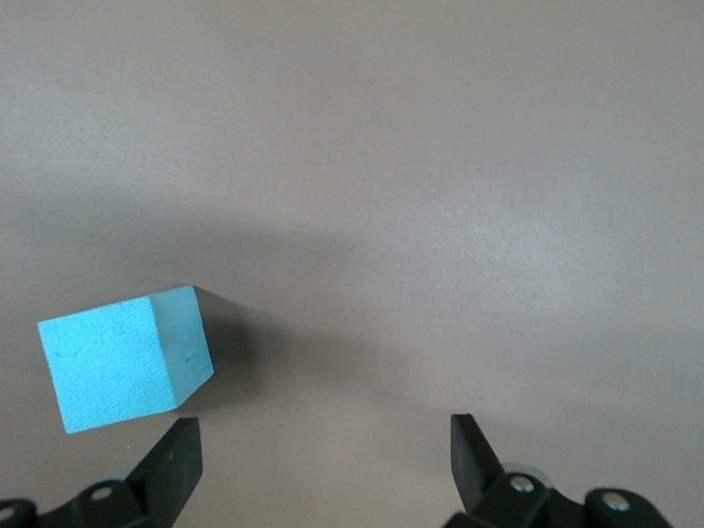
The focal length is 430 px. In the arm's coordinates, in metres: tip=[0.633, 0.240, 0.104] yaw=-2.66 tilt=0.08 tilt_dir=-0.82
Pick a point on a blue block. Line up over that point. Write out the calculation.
Blue block: pixel (127, 358)
Spot straight below the gripper: (340, 354)
Offset right in the picture ≈ -0.105 m
Offset up in the picture ≈ 0.012 m
Picture right, in the arm's axes = (cos(yaw), sin(yaw)) = (cos(-2.66), sin(-2.66)) = (-0.886, -0.463)
Picture up, in the arm's axes = (-sin(yaw), cos(yaw)) = (0.463, -0.886)
Move = offset right · picture right + offset up · picture up = -0.105 · (-0.886, -0.463) + 0.012 · (0.463, -0.886) = (0.099, 0.038) m
Target = tip + move = (0.633, 0.240) + (0.099, 0.038) = (0.732, 0.278) m
Distance to move = √(0.099² + 0.038²) = 0.106 m
Already lined up (within 0.02 m)? 0.106 ≥ 0.02, so no
